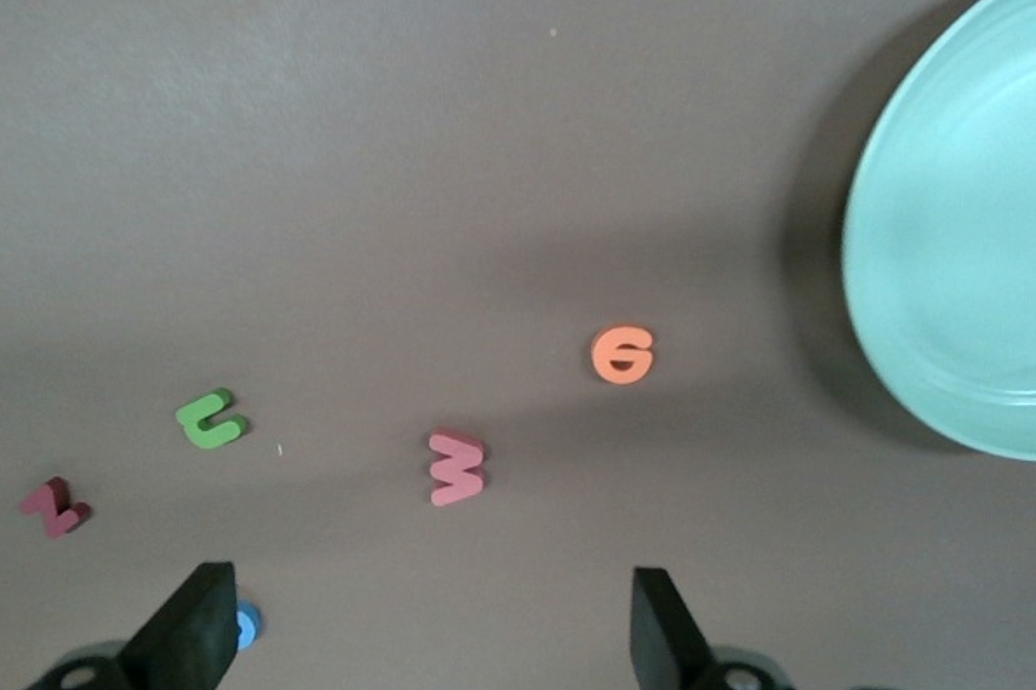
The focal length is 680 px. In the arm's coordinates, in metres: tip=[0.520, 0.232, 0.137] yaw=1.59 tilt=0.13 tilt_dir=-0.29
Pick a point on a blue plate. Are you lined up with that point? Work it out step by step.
Blue plate: pixel (941, 209)
Spot straight below the gripper: (469, 393)
Error right in the picture ~ 0.193 m
Error up in the picture ~ 0.081 m
Picture right, in the arm's axes = (cos(yaw), sin(yaw)) = (cos(1.59), sin(1.59)) = (-0.019, 1.000)
Picture up, in the arm's axes = (-sin(yaw), cos(yaw)) = (-1.000, -0.019)
Move = error right * picture right + error up * picture up = 0.193 * (-0.019, 1.000) + 0.081 * (-1.000, -0.019) = (-0.085, 0.191) m
Target = tip + move = (0.520, 0.232) + (-0.085, 0.191) = (0.435, 0.423) m
Length of the move = sqrt((-0.085)**2 + 0.191**2) = 0.209 m
Lined up (within 0.02 m)? 0.209 >= 0.02, so no
